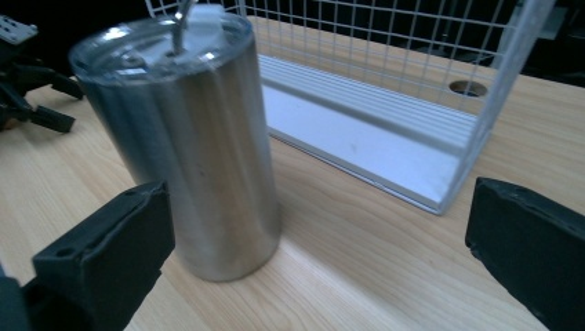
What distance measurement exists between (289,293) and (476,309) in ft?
0.42

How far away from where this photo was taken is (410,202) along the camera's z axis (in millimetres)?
267

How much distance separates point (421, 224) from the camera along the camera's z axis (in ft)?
0.83

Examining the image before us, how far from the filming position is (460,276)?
218 mm

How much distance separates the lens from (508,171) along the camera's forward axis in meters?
0.30

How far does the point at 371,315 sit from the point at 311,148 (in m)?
0.17

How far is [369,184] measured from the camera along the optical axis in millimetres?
289

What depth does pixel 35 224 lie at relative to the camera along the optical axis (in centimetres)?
28.2

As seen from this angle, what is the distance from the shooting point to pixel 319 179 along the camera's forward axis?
11.71 inches

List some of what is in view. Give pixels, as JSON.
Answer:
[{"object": "canister", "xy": [200, 157]}]

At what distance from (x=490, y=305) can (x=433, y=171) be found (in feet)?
0.38

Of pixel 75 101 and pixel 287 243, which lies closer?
pixel 287 243

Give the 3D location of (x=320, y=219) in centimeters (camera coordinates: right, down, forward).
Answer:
(2.5, 4.8, 26.1)

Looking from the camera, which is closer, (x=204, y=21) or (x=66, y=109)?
(x=204, y=21)

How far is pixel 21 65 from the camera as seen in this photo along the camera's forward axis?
392 mm

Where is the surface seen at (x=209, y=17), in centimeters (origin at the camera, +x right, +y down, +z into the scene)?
(-4.8, -8.6, 17.4)

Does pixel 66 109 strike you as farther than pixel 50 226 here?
Yes

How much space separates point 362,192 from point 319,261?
84mm
